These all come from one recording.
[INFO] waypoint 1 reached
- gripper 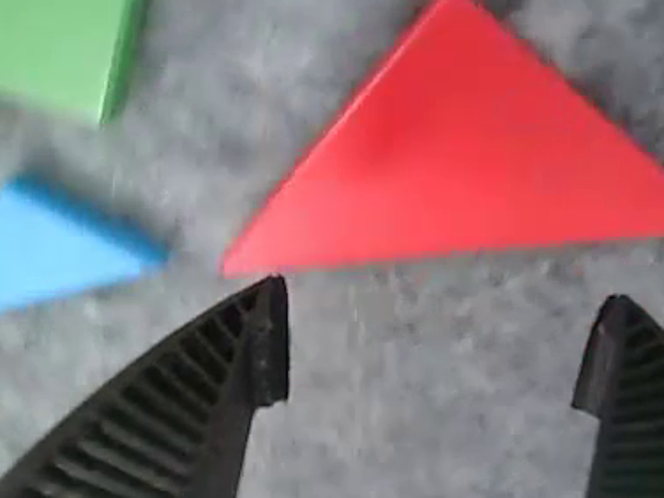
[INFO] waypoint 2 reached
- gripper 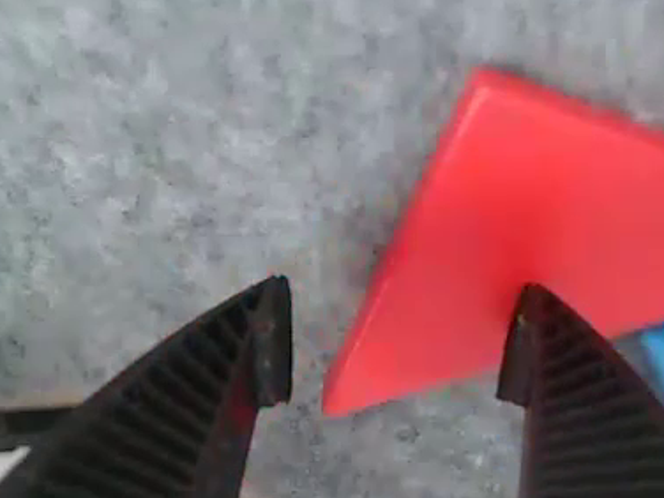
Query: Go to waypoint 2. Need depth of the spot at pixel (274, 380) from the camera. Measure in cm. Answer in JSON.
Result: {"result_cm": 11.4}
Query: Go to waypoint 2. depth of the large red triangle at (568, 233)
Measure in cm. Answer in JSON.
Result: {"result_cm": 11.8}
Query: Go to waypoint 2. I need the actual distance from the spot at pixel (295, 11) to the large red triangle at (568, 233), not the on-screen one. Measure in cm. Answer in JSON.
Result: {"result_cm": 5.1}
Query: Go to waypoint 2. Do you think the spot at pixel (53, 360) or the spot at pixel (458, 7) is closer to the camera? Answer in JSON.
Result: {"result": "spot at pixel (458, 7)"}
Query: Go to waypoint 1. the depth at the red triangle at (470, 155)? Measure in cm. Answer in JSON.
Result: {"result_cm": 14.8}
